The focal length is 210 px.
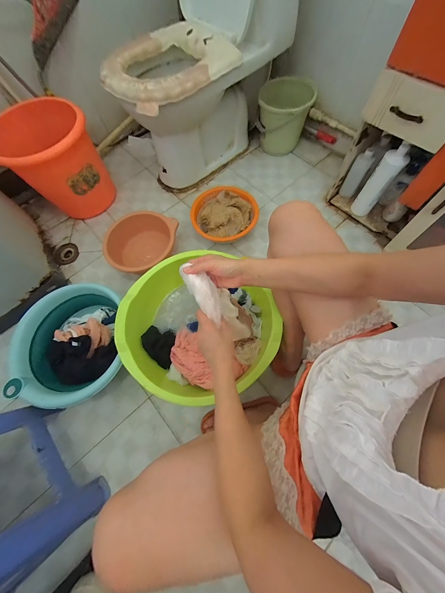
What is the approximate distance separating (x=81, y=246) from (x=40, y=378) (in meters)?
0.569

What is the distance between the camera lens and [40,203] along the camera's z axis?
965 mm

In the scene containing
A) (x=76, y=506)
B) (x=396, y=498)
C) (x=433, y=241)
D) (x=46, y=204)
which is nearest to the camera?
(x=396, y=498)

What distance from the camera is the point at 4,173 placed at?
832mm

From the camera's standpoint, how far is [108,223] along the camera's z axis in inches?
37.21

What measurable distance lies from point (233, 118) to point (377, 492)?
117.8cm

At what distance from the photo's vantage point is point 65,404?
1.878 ft

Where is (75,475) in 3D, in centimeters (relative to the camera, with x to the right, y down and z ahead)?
(-43.6, 53.0, 62.5)

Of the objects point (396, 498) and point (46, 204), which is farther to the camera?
point (46, 204)

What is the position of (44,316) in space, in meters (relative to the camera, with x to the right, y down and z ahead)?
(-0.572, 0.064, 0.681)

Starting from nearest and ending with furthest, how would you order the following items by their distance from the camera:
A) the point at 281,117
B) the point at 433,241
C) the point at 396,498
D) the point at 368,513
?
the point at 396,498 < the point at 368,513 < the point at 433,241 < the point at 281,117

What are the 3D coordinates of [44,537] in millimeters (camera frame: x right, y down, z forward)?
(-368, 502, 438)

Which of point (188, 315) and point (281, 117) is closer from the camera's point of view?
point (188, 315)

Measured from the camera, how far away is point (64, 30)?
785 millimetres

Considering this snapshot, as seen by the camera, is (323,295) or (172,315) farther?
(172,315)

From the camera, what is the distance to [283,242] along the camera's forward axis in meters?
0.450

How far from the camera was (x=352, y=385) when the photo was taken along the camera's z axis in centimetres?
26.5

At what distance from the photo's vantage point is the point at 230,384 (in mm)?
380

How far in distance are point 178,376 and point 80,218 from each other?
2.846 feet

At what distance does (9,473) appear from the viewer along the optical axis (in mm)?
632

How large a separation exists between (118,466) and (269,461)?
52.9cm

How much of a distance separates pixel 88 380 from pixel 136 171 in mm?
1044

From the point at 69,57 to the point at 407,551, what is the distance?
58.88 inches
